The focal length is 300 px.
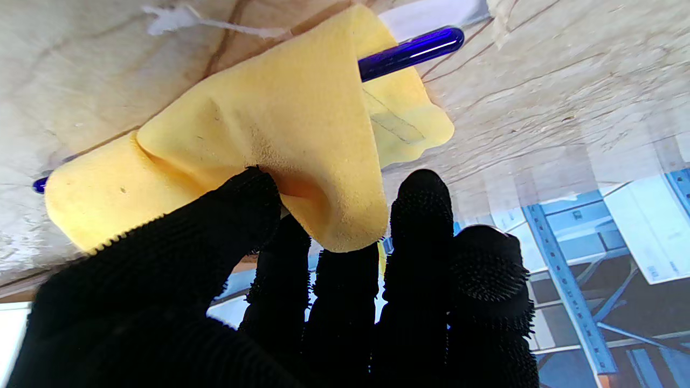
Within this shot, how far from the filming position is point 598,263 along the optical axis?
338 mm

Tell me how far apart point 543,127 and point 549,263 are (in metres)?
0.277

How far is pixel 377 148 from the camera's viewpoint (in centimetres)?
14.6

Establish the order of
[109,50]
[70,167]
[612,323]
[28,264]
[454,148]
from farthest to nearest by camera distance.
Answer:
[612,323] > [28,264] > [454,148] > [70,167] > [109,50]

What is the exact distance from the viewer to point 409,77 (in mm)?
98

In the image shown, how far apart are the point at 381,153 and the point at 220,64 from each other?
0.295 feet

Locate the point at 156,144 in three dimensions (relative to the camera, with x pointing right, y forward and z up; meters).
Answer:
(-0.065, 0.105, 0.021)

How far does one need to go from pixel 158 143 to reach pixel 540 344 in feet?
1.390

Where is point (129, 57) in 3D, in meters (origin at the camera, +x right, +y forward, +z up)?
(-0.054, 0.076, 0.038)

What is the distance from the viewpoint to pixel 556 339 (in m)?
0.334

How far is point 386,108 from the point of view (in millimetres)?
113

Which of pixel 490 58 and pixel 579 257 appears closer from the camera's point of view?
pixel 490 58

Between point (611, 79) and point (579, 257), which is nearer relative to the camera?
point (611, 79)

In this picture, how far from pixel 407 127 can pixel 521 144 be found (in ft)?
0.299

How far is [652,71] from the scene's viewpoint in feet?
0.394

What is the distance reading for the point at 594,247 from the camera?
344mm

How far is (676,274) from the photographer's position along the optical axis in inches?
11.96

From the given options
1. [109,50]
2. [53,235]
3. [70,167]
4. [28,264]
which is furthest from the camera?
[28,264]

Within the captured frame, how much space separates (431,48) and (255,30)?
0.049 metres

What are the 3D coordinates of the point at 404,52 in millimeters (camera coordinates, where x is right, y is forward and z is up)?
(19, 85, 44)

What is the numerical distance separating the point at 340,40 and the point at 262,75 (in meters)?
0.022

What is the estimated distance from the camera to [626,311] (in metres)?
0.314

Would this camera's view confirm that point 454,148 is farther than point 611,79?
Yes
